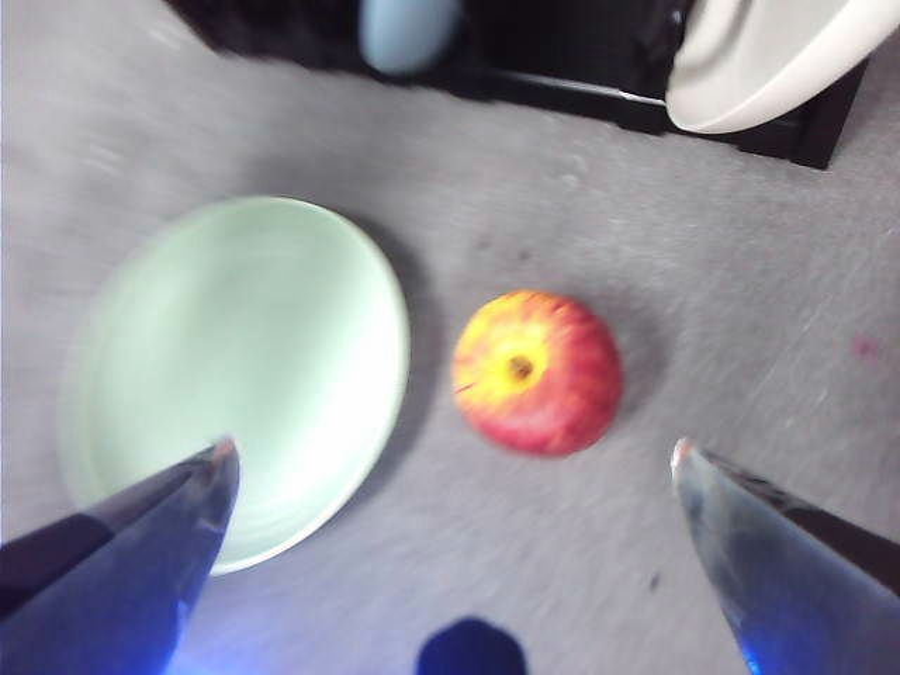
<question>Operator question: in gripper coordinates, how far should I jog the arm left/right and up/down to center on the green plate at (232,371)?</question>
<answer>left by 5.1 in and down by 3.1 in</answer>
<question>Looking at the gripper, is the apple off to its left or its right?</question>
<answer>right</answer>
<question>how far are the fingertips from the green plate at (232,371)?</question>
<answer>10.3 in</answer>
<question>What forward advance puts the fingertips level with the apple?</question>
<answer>4.4 in</answer>
